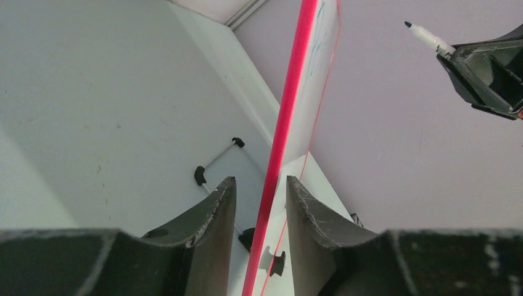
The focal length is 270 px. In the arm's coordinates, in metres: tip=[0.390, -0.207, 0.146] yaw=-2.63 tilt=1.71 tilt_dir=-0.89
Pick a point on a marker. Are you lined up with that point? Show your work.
Marker: pixel (440, 46)
Spot straight below the gripper: (260, 182)
Offset right in the picture ≈ 0.079 m
Offset up in the picture ≈ 0.138 m
Picture right, in the arm's axes = (cos(yaw), sin(yaw)) = (cos(-2.63), sin(-2.63)) = (-0.872, -0.490)
Picture up, in the arm's axes = (-sin(yaw), cos(yaw)) = (0.490, -0.872)
Move = offset right * picture right + offset up * picture up = 0.079 * (-0.872, -0.490) + 0.138 * (0.490, -0.872) = (-0.001, -0.159) m
Target = tip + move = (0.390, -0.207) + (-0.001, -0.159) = (0.389, -0.366) m
Distance to move = sqrt((-0.001)^2 + (-0.159)^2) = 0.159 m
Lined up (within 0.02 m)? 0.159 >= 0.02, so no
